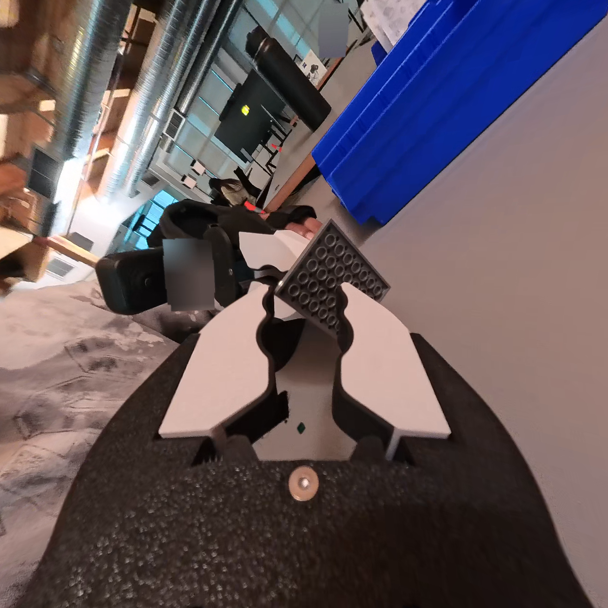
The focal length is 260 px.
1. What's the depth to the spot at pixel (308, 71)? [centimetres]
245.2
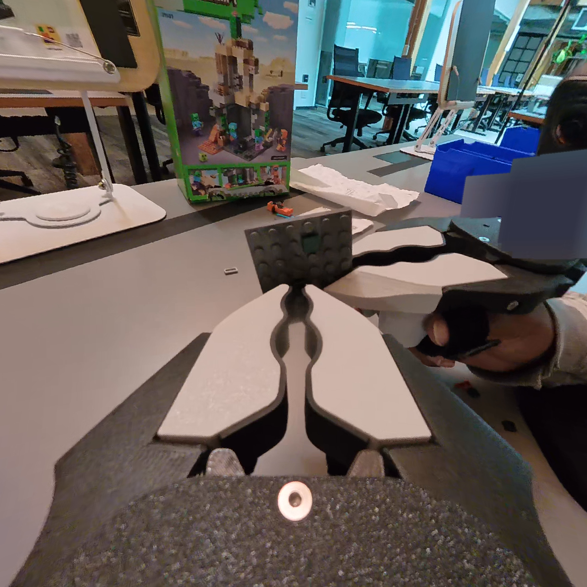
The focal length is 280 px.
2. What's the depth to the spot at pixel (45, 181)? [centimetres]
213.5
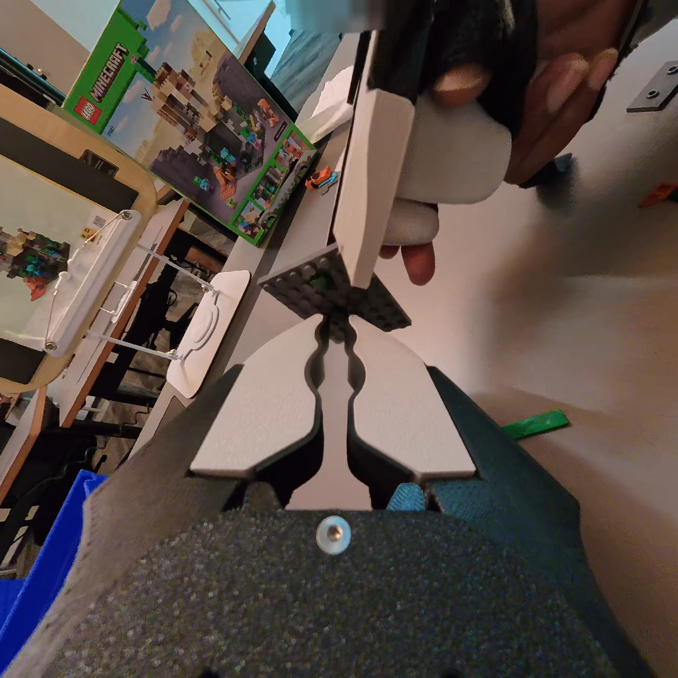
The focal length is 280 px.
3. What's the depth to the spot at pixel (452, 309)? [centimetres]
21.2
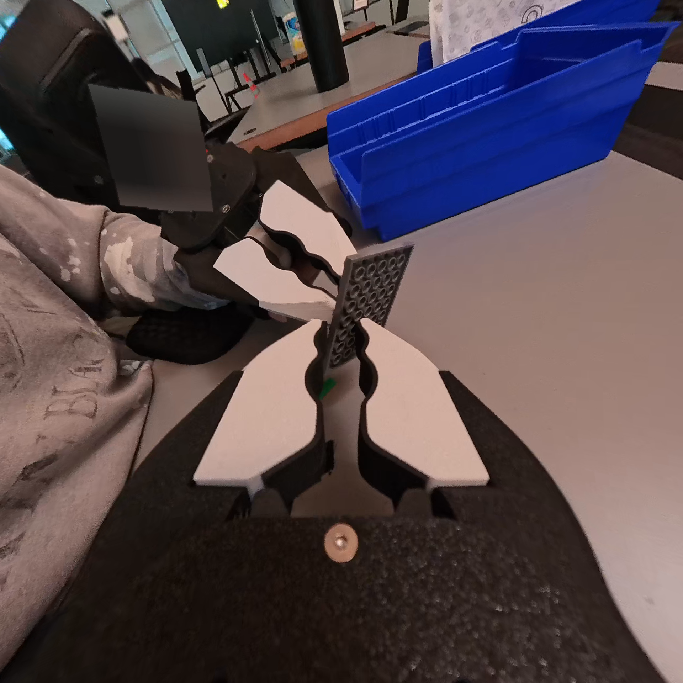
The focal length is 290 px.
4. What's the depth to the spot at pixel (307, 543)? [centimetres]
4.9
